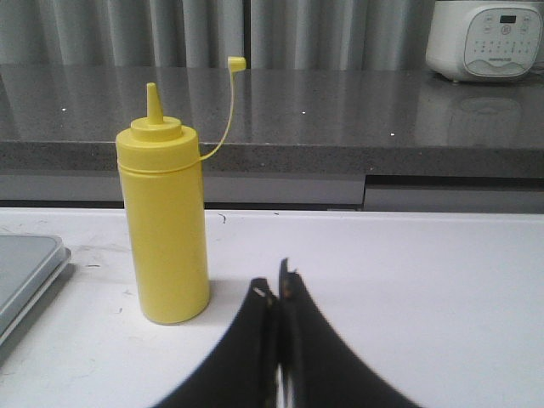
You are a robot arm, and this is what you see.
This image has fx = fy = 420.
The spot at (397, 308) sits 15 inches from the camera.
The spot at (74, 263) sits 18 inches from the camera.
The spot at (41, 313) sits 15 inches from the camera.
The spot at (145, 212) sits 12 inches from the camera.
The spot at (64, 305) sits 15 inches from the camera.
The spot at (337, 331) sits 14 inches from the camera.
